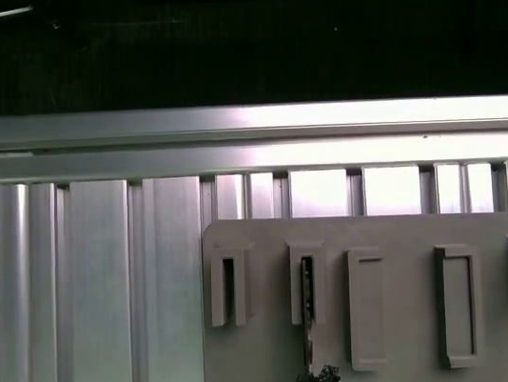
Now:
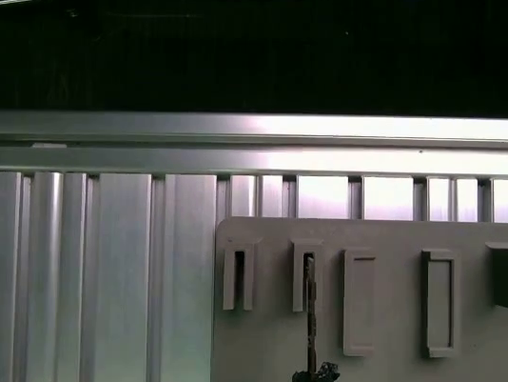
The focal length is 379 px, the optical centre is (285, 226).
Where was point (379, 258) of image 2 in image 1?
[386, 258]
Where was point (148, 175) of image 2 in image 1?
[123, 181]
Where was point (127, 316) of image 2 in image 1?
[107, 339]
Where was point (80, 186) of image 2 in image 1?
[48, 197]
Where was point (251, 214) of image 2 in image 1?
[240, 217]
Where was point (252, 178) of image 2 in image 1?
[239, 177]
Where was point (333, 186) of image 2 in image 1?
[330, 180]
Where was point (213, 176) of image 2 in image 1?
[196, 178]
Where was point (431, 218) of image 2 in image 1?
[441, 210]
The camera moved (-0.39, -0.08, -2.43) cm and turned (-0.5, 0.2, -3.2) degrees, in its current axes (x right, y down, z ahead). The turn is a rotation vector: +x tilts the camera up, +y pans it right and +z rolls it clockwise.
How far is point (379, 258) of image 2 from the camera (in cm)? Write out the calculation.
In image 1: (386, 258)
Lens distortion: small
Without the rotation = (386, 258) rotated by (0.5, -0.2, 3.2) degrees = (383, 260)
Shift in x = 383 - 379 = 4 px, too small to triangulate
Depth: about 21.9 cm
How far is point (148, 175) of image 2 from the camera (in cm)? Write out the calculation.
In image 1: (123, 181)
Lens distortion: small
Without the rotation = (123, 181) rotated by (0.5, -0.2, 3.2) degrees = (124, 169)
Shift in x = 124 - 148 = -24 px
Pixels from centre = 124 - 285 = -161 px
Depth = (focal length * move right - pixels from centre * move ahead) / shift = (379 * (-0.39) - (-161) * (-2.43)) / (-24) = (-147.81 - 391.23) / (-24) = -539.04 / (-24) = 22.5 cm
